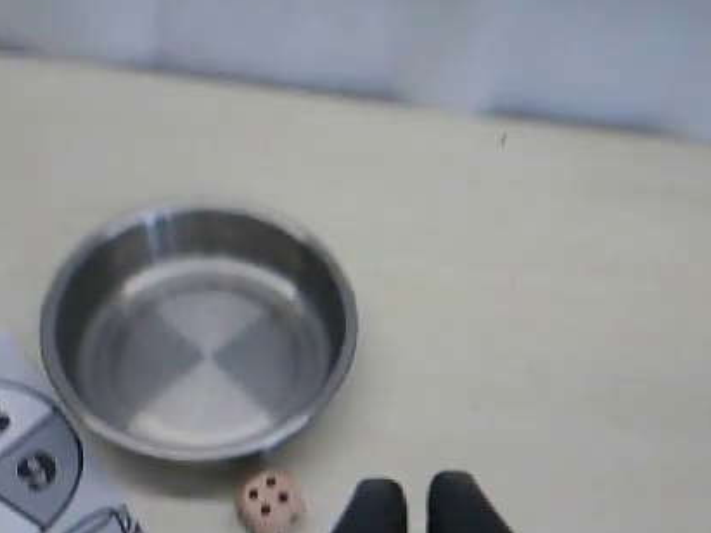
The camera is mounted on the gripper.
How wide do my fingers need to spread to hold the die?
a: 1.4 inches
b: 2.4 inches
a: 1.4 inches
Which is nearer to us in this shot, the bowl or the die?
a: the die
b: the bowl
a: the die
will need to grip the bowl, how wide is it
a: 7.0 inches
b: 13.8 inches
a: 7.0 inches
